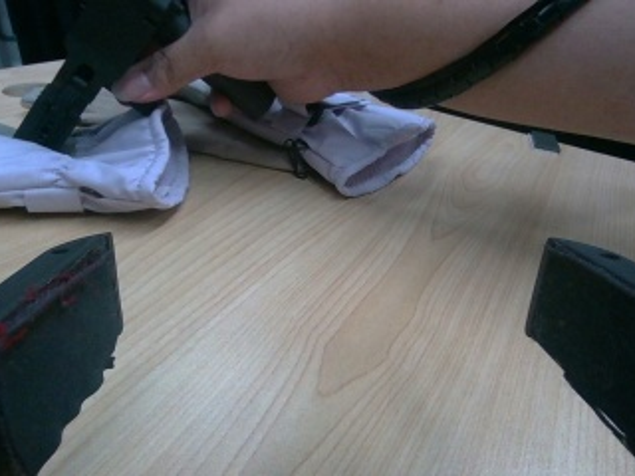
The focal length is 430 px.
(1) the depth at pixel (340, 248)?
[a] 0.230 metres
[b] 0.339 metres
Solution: [a]
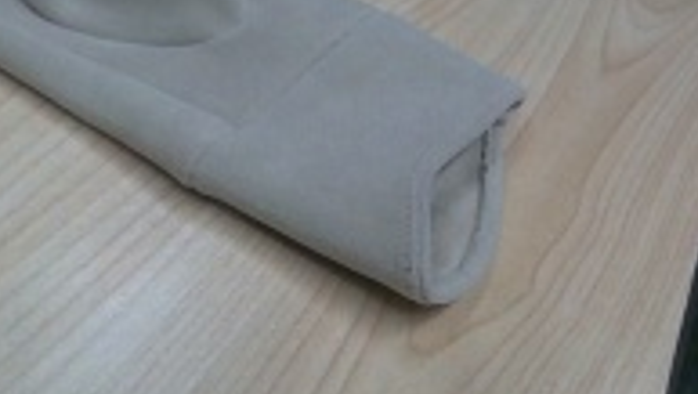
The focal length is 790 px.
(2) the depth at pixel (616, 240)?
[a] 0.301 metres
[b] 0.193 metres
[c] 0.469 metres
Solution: [b]
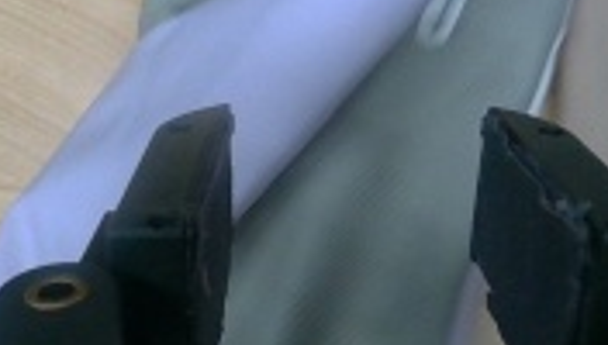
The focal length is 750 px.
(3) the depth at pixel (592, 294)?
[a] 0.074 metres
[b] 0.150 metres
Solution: [a]
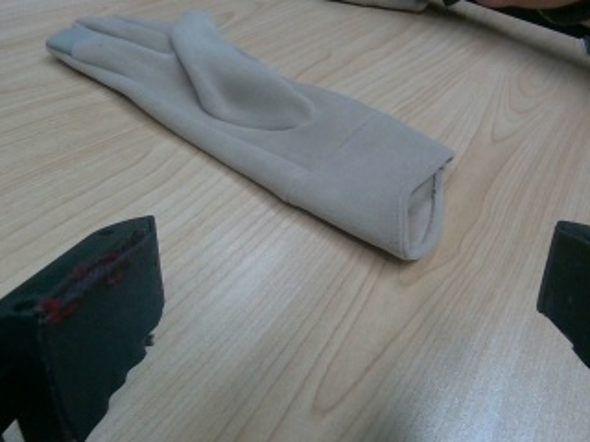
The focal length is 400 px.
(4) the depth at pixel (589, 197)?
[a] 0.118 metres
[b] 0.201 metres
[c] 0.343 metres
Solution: [b]
